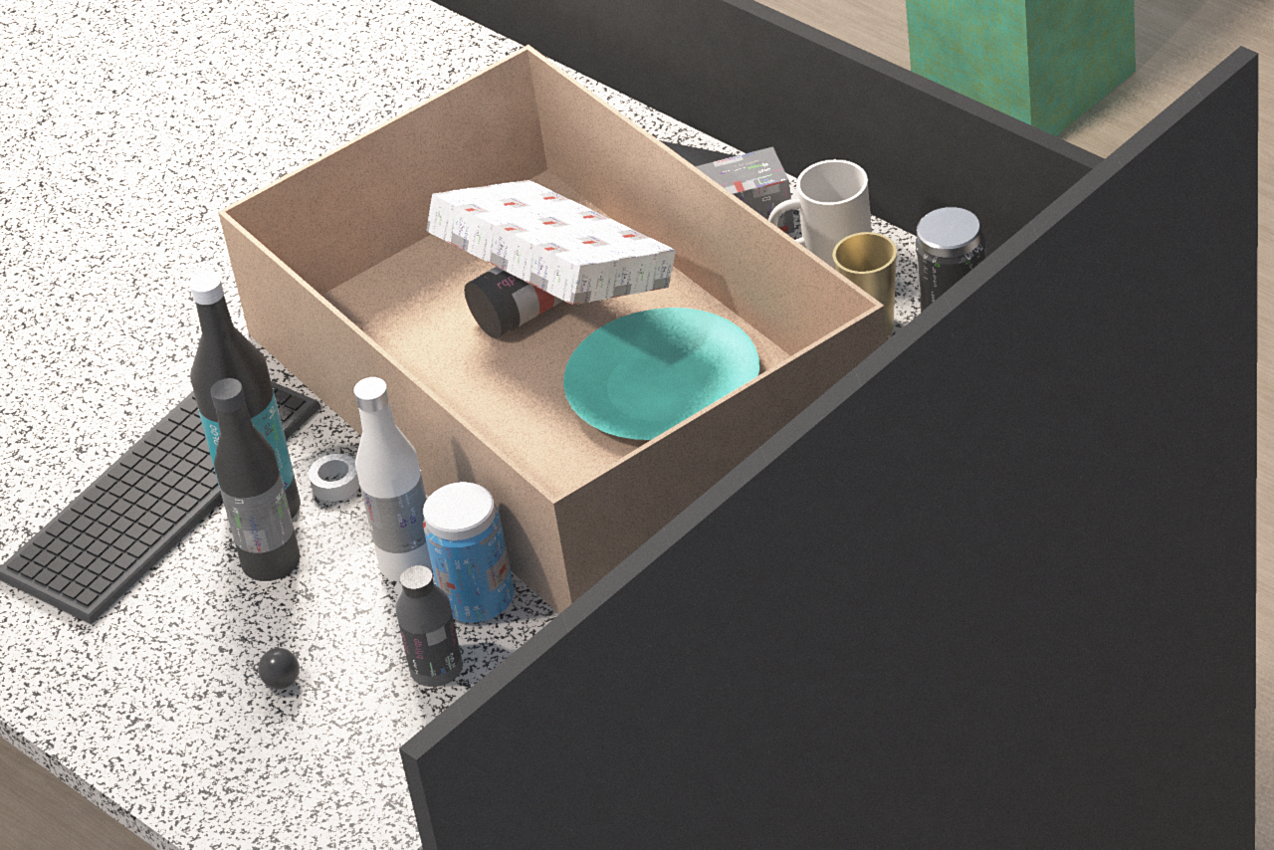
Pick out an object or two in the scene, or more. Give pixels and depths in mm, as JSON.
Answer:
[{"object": "bottle", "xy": [427, 629], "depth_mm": 3319}, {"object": "plate", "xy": [657, 369], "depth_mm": 3658}]

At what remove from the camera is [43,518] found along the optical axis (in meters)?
3.610

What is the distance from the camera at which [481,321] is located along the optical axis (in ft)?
12.247

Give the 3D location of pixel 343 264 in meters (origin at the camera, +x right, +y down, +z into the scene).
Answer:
(-0.316, -0.173, 3.813)

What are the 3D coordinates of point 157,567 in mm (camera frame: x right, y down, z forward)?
(-479, 143, 3536)

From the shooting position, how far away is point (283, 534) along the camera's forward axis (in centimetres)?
347.6

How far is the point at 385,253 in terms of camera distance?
151.29 inches

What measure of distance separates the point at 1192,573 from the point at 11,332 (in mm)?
1290

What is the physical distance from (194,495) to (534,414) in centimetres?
35.7

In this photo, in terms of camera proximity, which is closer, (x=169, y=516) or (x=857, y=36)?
(x=169, y=516)

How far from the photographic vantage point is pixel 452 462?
3.460 m

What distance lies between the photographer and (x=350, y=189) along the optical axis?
12.348ft

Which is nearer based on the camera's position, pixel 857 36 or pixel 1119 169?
pixel 1119 169

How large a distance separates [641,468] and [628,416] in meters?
0.271

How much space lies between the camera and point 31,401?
374.6cm

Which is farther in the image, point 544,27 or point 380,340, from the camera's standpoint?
point 544,27

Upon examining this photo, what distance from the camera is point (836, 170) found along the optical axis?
3.746 metres

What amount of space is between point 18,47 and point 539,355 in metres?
0.909
